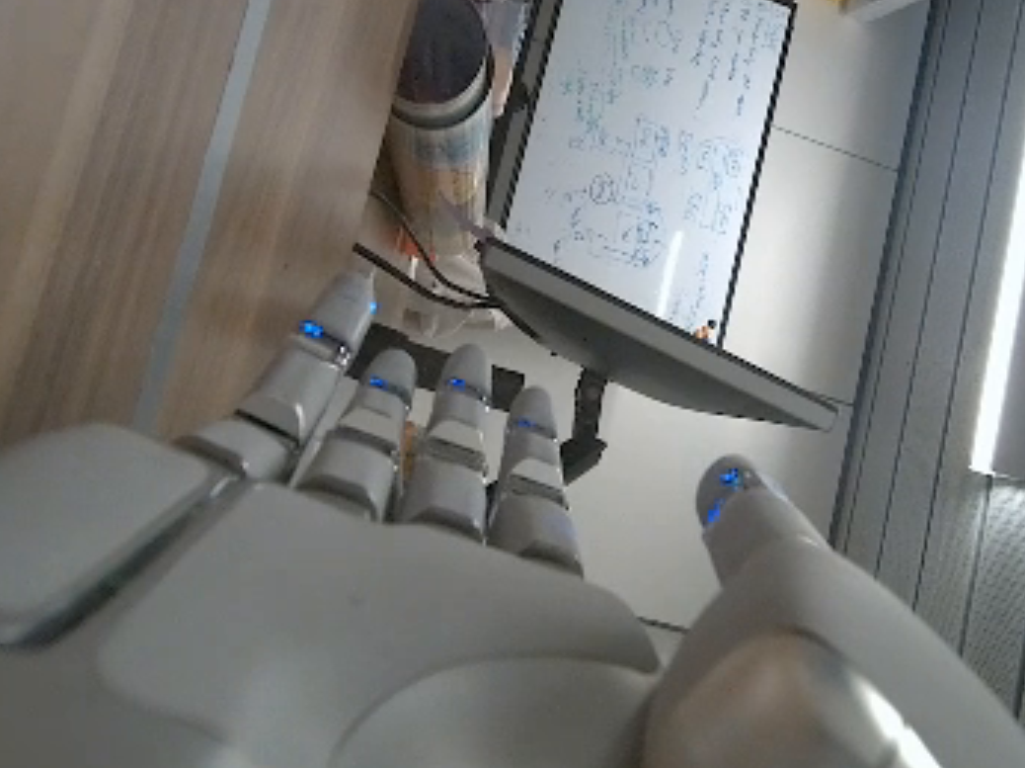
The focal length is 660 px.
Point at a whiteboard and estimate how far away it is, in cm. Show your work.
Pixel: (638, 167)
Opposite edges: (536, 104), (760, 160)
Size in pixels = √((760 - 536)² + (160 - 104)²) = 231 px
True size ≈ 73.5 cm
Distance from the camera = focal length × true size / size in pixels = 660 × 73.5 / 231 = 210.0 cm
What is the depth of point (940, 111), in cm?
235.4
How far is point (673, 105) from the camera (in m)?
2.07
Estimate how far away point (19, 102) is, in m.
0.15
